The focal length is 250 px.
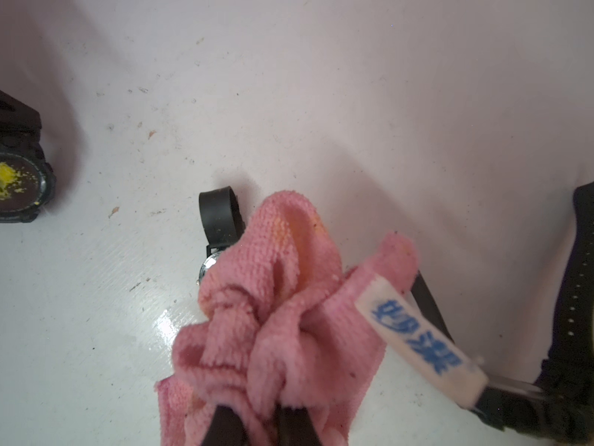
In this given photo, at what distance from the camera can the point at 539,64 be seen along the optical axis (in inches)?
7.82

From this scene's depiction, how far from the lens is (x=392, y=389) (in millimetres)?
175

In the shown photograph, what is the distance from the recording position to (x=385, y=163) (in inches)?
7.28

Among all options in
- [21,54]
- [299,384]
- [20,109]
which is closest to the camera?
[299,384]

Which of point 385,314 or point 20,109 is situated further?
point 20,109

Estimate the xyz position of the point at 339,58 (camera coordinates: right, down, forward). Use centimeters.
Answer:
(3.0, -11.2, 18.9)

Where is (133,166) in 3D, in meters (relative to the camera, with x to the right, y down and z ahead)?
(-0.124, -0.040, 0.173)

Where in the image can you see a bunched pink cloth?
(278,309)

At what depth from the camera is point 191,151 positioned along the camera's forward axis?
0.580 ft

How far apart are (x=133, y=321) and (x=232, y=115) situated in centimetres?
15.8

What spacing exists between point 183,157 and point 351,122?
4.91 inches

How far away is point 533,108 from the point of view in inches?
7.70

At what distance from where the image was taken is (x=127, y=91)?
0.177m

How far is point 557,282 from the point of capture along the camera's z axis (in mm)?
186

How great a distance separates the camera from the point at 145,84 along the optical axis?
17.8cm

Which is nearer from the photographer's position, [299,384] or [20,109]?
[299,384]

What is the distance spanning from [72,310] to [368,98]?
0.260m

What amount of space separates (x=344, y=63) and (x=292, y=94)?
0.143ft
